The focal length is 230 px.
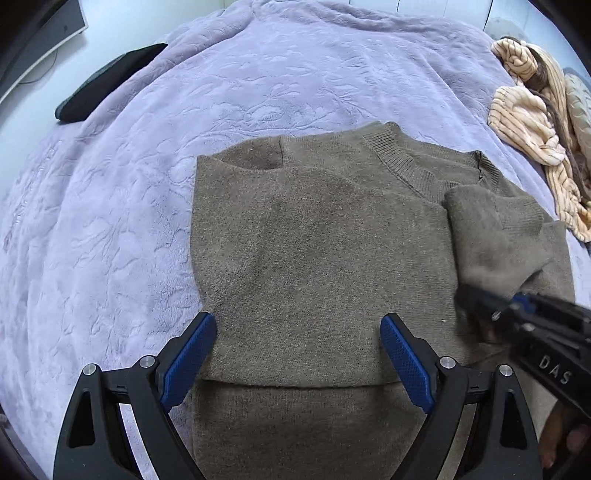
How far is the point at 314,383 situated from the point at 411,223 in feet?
0.403

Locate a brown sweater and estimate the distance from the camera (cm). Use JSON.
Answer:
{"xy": [314, 240], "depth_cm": 13.9}

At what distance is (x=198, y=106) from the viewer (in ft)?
0.670

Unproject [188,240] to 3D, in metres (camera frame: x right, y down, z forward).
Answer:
(-0.076, -0.008, 0.146)

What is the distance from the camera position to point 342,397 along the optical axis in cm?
10.8

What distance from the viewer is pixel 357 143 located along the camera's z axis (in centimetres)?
17.6

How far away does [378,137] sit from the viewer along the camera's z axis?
0.589 feet

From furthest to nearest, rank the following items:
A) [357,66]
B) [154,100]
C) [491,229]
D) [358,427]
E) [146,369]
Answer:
1. [357,66]
2. [154,100]
3. [491,229]
4. [358,427]
5. [146,369]

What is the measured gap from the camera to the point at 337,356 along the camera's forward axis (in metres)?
0.115

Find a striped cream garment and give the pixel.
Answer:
(524, 122)

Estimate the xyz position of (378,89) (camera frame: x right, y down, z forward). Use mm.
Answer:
(109, -218, 236)

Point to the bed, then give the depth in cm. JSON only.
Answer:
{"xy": [258, 92], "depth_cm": 21.8}

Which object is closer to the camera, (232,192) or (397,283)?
(397,283)

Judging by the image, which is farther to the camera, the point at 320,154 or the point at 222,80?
the point at 222,80

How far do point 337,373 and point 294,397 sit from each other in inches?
1.07

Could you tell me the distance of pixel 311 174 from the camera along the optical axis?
154 millimetres

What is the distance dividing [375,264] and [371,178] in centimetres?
7.5

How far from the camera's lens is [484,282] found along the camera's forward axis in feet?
0.387

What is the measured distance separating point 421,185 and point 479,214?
2.29 inches

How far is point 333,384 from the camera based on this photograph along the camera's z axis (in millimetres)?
109
